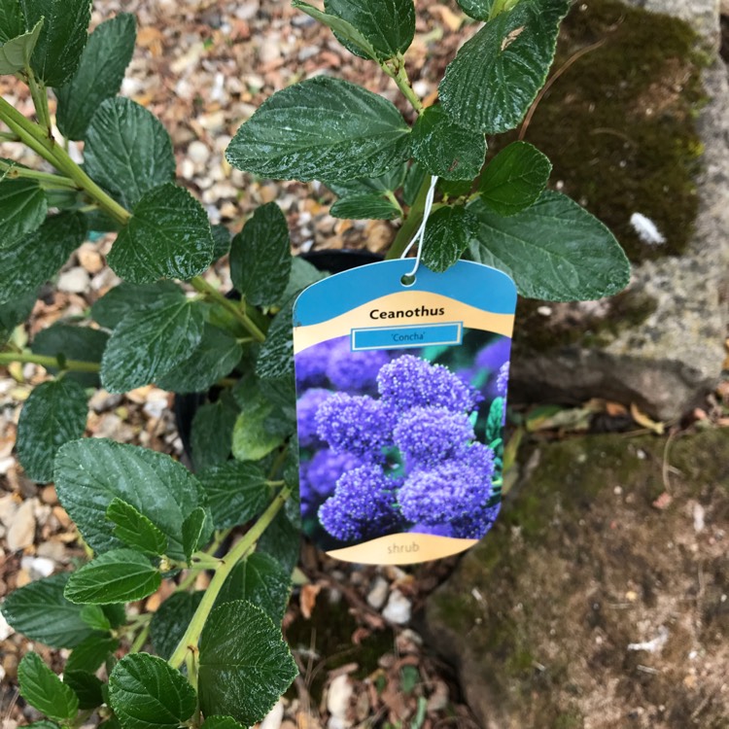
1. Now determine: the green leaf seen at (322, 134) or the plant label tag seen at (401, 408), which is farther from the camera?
The plant label tag
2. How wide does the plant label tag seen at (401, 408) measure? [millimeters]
~90 millimeters
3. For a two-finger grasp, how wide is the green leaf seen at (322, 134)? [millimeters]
~38 millimeters
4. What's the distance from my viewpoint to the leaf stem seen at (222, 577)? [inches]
~16.9 inches
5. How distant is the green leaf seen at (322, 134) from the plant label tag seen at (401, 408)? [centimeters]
~12.7 centimeters
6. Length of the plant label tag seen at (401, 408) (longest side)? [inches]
~5.1 inches
